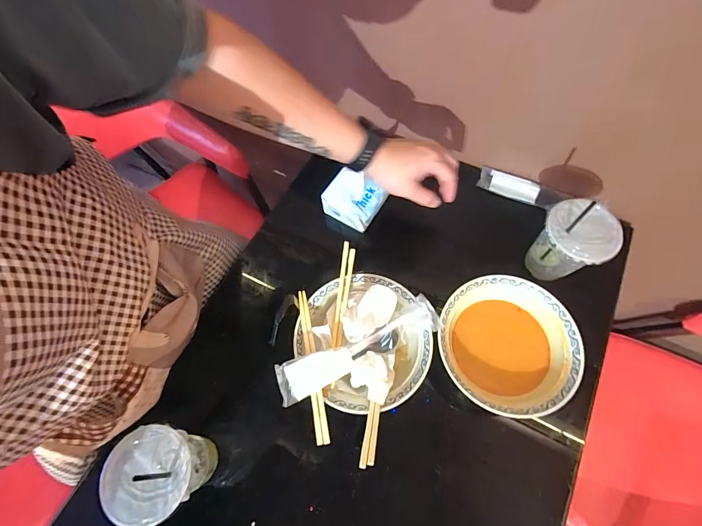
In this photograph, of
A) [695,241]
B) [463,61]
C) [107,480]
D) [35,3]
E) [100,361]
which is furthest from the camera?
[695,241]

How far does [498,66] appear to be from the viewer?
19.53 inches

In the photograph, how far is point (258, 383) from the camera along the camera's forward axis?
0.621 meters

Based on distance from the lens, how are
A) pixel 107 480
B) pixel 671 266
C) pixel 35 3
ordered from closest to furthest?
pixel 35 3 → pixel 107 480 → pixel 671 266

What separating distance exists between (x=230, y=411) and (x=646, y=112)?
76.9cm

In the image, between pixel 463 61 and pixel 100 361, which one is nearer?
pixel 100 361

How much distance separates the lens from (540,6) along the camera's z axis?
421 millimetres

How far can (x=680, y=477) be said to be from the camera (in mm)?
728

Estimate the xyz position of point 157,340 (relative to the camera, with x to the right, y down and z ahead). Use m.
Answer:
(-0.241, 0.097, 0.432)

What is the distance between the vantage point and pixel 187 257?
51.1cm

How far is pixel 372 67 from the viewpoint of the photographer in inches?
23.71

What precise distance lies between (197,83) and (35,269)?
0.676 ft

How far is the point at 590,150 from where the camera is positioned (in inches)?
21.59

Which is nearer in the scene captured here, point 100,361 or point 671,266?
point 100,361

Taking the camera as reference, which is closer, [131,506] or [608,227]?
[131,506]

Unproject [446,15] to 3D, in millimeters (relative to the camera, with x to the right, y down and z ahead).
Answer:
(130, -338, 474)

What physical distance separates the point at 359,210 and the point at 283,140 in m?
0.206

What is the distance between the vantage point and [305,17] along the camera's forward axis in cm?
59.1

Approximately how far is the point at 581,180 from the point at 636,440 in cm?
61.5

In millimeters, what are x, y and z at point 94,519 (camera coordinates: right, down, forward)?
(-359, 360, 487)

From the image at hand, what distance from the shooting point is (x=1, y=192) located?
0.731ft

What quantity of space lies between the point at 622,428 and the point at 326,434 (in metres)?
0.762

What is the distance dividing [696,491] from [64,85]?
1179 millimetres
